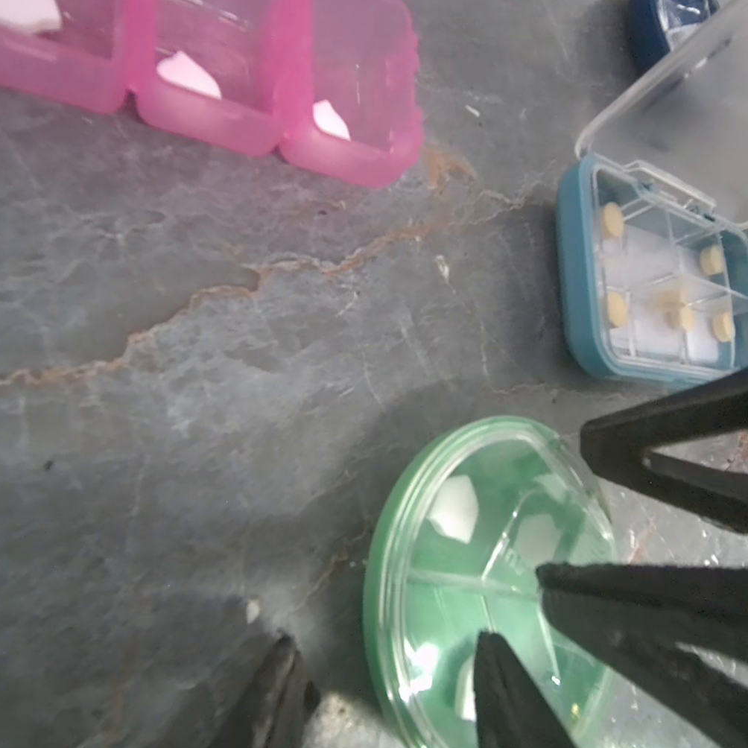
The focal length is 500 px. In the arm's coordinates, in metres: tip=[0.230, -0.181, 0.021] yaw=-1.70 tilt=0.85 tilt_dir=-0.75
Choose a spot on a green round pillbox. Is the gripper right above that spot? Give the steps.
Green round pillbox: at (449, 588)
Going straight down, the gripper lands at: (378, 647)
Offset right in the picture ≈ 0.025 m
Offset up in the picture ≈ 0.006 m
Picture right, in the arm's axes = (cos(yaw), sin(yaw)) = (cos(-1.70), sin(-1.70)) = (-0.129, -0.992)
Picture up, in the arm's axes = (-sin(yaw), cos(yaw)) = (0.992, -0.129)
Move = offset right × picture right + offset up × picture up = 0.025 × (-0.129, -0.992) + 0.006 × (0.992, -0.129) = (0.003, -0.026) m
Goal = tip + move = (0.230, -0.181) + (0.003, -0.026) = (0.233, -0.207) m
Distance to move = √(0.003² + (-0.026)²) = 0.026 m
Lined up (within 0.02 m)? 0.026 ≥ 0.02, so no
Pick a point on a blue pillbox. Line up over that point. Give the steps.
Blue pillbox: at (661, 280)
Going straight down, the gripper lands at: (378, 647)
Offset right in the picture ≈ 0.132 m
Offset up in the picture ≈ 0.098 m
Picture right, in the arm's axes = (cos(yaw), sin(yaw)) = (cos(-1.70), sin(-1.70)) = (-0.129, -0.992)
Picture up, in the arm's axes = (-sin(yaw), cos(yaw)) = (0.992, -0.129)
Move = offset right × picture right + offset up × picture up = 0.132 × (-0.129, -0.992) + 0.098 × (0.992, -0.129) = (0.080, -0.144) m
Goal = tip + move = (0.230, -0.181) + (0.080, -0.144) = (0.310, -0.325) m
Distance to move = √(0.080² + (-0.144)²) = 0.165 m
Lined up before the move (within 0.02 m)? 0.165 ≥ 0.02, so no
